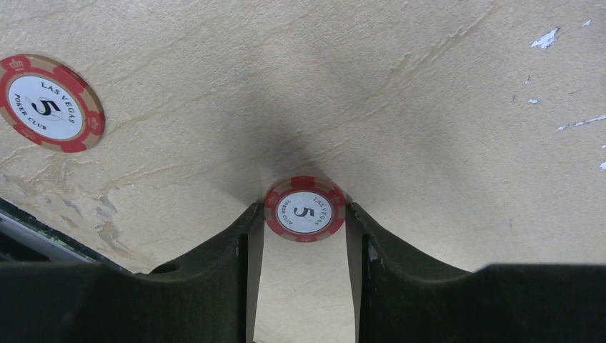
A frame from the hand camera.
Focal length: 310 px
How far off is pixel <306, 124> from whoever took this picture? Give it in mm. ~126 millimeters
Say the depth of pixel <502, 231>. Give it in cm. ~15.9 centimeters
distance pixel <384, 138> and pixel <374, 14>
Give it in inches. ~1.9 inches
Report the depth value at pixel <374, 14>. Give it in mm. ~103 millimeters
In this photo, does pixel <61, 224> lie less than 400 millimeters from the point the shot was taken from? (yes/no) Yes
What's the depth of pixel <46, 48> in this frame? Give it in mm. ~111 millimeters
